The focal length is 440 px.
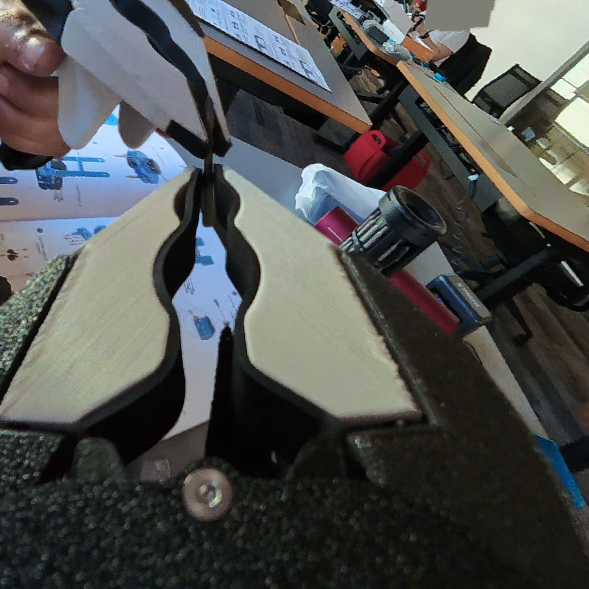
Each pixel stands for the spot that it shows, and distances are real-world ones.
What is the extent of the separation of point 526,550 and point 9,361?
74 mm

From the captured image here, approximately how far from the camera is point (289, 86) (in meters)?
1.00

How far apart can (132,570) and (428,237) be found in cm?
36.5

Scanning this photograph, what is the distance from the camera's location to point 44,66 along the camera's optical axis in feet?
0.48

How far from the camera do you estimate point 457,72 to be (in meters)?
3.60

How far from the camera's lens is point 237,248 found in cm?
10.3

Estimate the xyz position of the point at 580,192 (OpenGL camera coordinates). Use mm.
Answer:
(2555, 1044, -4517)

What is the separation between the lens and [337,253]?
3.87 inches

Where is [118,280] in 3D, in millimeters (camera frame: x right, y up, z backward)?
(-36, 3, -83)

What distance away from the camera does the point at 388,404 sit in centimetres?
7.3

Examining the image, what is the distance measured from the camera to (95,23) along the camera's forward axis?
0.12 metres

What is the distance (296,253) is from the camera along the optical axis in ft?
0.32

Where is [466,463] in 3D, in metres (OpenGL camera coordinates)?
(0.021, -0.021, -0.069)

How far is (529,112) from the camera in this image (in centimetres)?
502.8
